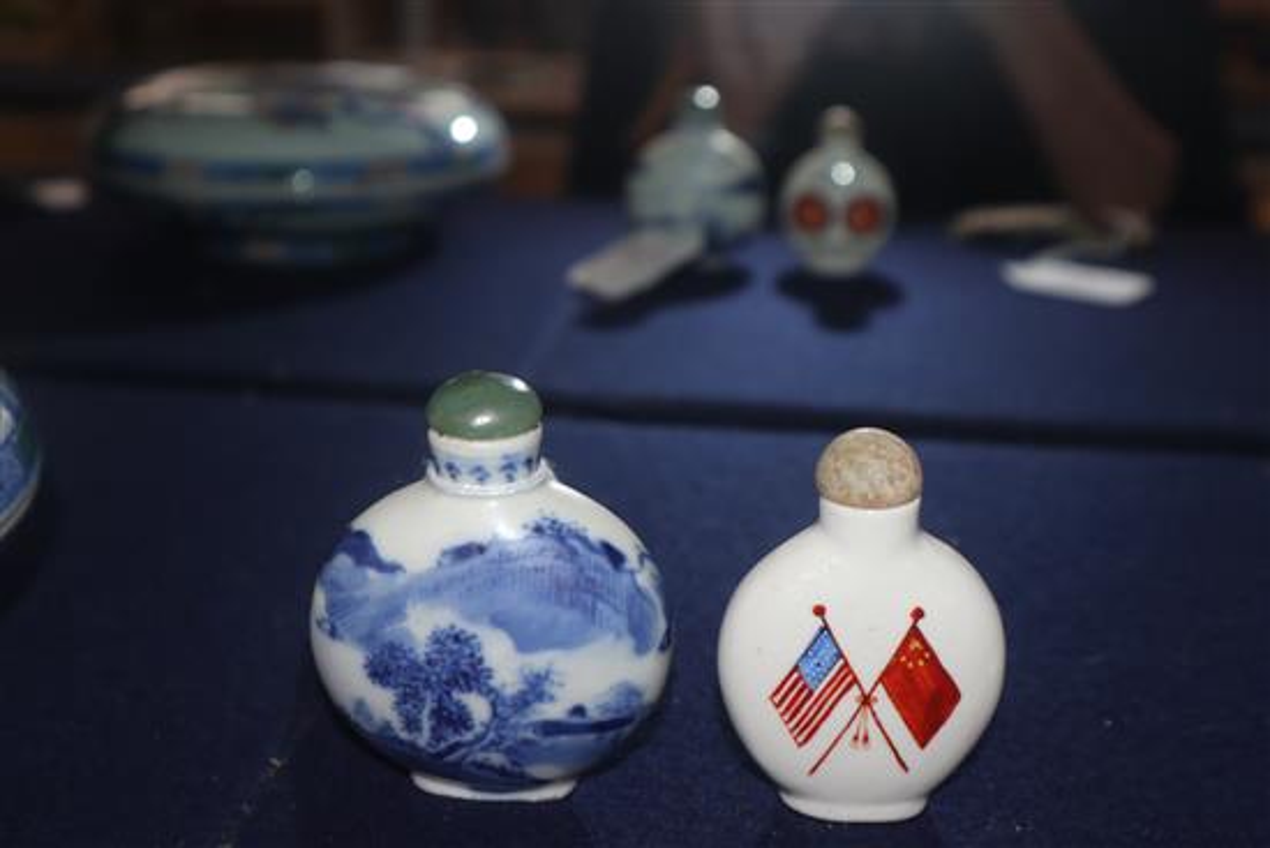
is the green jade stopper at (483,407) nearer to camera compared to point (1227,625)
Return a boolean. true
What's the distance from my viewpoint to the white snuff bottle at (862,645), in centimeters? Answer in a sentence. The white snuff bottle at (862,645) sits 35.8 centimeters from the camera.
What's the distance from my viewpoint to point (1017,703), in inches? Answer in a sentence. Relative to the camera, point (1017,703) sits at a depth of 16.2 inches.
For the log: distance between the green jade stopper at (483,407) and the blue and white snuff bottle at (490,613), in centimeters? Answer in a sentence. The green jade stopper at (483,407) and the blue and white snuff bottle at (490,613) are 3.4 centimeters apart.
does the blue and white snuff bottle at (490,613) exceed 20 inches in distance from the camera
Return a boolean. false
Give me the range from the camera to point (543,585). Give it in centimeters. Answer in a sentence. The estimated depth of point (543,585) from the camera is 35.5 centimeters.
